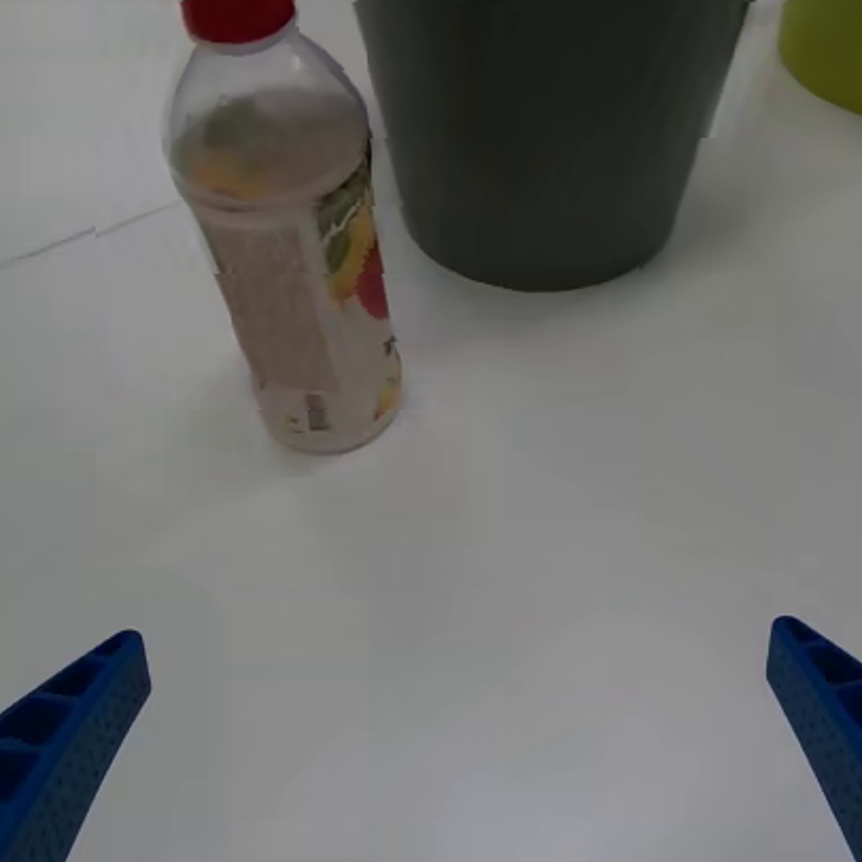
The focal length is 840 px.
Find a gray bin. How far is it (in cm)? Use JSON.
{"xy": [557, 5], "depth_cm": 29.5}
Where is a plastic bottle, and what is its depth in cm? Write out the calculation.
Position in the image: (285, 202)
Edge pixels: (186, 203), (370, 166)
Apparent span = √((370 − 186)² + (203 − 166)²) = 188 px
Physical span ≈ 6.0 cm
Distance from the camera = focal length × physical span / apparent span = 840 × 6.0 / 188 = 26.8 cm
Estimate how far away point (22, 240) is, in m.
0.457
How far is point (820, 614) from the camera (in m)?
0.326
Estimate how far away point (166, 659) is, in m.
0.322
